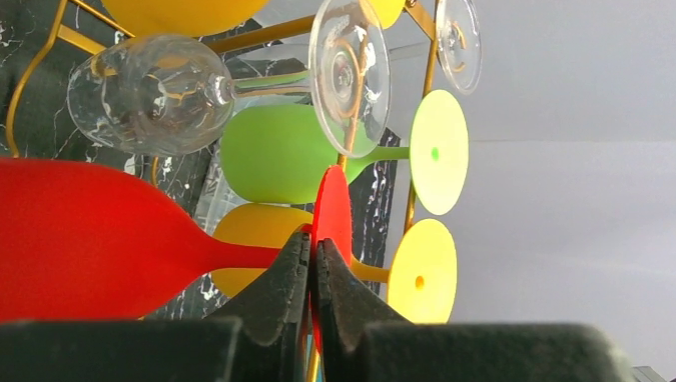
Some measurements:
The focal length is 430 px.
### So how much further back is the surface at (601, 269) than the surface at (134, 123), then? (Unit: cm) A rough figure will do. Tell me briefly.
Looks like 60 centimetres.

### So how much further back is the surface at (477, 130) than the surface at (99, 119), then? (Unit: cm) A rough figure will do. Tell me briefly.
Looks like 72 centimetres.

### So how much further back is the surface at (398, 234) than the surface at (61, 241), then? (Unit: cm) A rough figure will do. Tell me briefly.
Looks like 88 centimetres.

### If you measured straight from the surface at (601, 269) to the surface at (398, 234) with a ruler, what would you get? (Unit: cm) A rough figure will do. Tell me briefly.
Approximately 41 centimetres.

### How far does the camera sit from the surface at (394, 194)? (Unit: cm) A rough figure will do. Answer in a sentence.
I'd estimate 105 centimetres.

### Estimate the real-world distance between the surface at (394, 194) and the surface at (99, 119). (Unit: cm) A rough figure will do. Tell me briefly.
Looks like 86 centimetres.

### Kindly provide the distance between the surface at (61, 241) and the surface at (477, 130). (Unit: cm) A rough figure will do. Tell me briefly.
91 centimetres or so.

